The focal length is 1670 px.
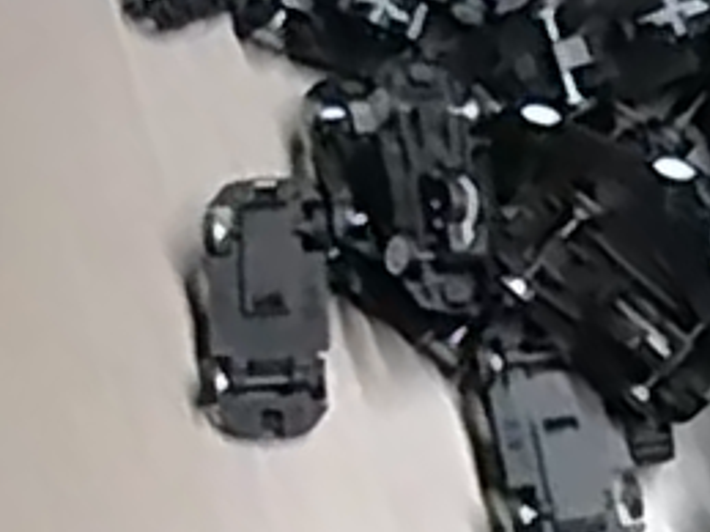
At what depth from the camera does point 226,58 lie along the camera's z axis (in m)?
0.461

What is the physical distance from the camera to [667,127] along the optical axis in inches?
16.75

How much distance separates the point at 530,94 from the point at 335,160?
0.053 meters

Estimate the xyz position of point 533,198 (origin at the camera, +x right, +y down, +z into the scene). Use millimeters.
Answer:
(43, -16, 406)

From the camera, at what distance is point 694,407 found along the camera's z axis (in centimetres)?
39.1

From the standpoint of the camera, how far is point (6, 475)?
413 millimetres

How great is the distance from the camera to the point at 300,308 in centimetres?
41.3

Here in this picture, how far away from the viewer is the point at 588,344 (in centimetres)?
39.4

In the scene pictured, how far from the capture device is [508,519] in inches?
15.47

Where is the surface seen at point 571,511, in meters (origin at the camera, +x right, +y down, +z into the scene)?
(0.050, 0.057, 0.385)

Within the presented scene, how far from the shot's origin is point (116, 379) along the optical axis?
0.420 metres

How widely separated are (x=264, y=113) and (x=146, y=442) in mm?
97

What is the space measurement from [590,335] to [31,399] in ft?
0.463

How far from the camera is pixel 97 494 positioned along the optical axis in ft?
1.338

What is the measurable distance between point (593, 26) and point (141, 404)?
0.147 meters

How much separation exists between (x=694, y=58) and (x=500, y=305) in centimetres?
7.7

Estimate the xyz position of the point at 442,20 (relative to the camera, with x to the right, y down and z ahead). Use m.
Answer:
(0.023, -0.064, 0.439)
